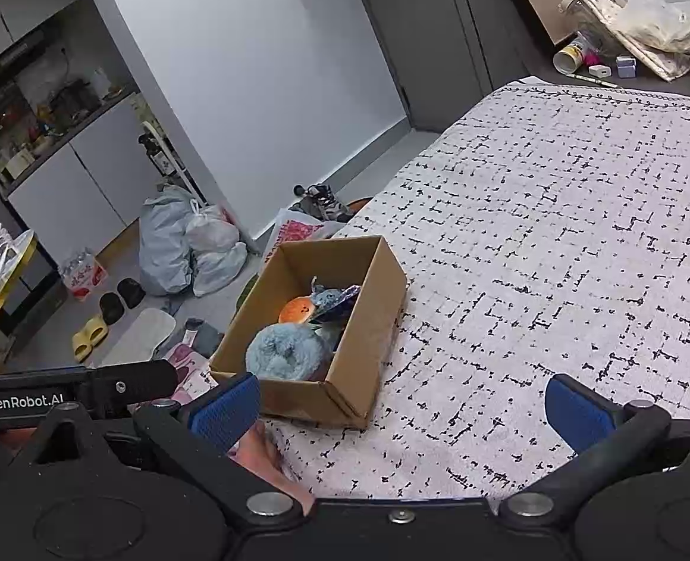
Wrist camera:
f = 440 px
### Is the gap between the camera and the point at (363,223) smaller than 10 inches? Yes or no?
No

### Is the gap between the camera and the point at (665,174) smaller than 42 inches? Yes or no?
Yes

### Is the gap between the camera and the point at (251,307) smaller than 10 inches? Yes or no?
No

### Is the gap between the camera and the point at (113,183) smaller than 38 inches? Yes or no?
No

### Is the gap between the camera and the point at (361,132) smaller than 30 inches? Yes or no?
No

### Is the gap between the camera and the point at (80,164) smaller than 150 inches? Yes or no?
Yes

